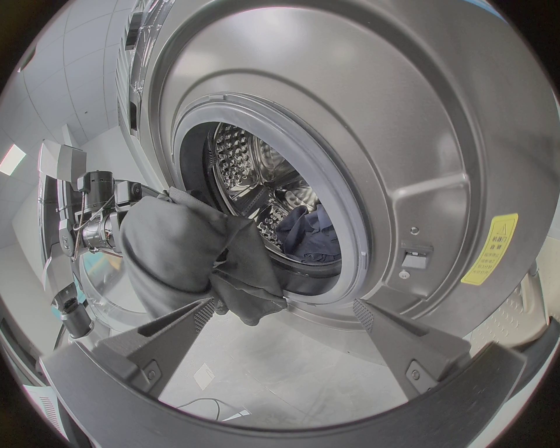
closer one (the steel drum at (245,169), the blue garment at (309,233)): The blue garment
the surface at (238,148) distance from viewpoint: 448 millimeters
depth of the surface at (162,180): 308 millimeters
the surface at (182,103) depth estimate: 117 millimeters
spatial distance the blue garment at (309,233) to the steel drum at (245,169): 316 millimeters
